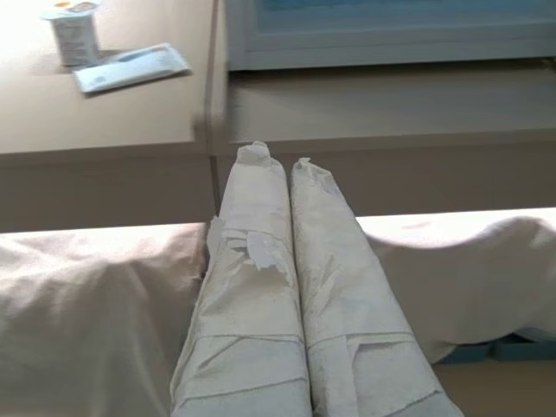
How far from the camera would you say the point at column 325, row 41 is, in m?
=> 0.585 meters
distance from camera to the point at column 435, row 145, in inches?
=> 21.0 inches
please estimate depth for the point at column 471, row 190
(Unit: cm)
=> 57.7 centimeters
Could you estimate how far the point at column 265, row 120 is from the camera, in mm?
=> 543 millimeters
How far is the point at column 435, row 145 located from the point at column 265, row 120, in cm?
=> 16.0 centimeters
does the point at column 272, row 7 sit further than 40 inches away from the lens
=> nope
